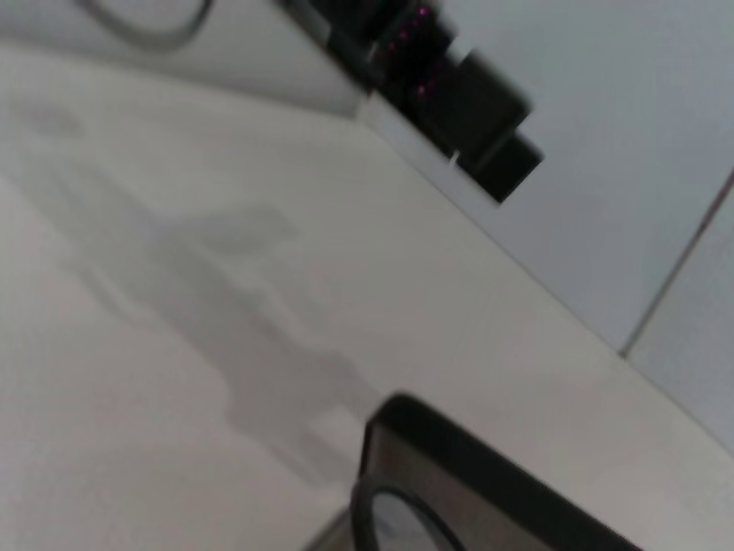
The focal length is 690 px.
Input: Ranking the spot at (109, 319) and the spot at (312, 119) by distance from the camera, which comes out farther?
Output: The spot at (312, 119)
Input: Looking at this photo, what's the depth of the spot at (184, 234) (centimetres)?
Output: About 37.0 cm
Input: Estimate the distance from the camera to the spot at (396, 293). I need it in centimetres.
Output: About 41.7 cm
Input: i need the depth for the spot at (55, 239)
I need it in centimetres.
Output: About 32.0 cm
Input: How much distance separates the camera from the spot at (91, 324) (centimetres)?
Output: About 28.4 cm
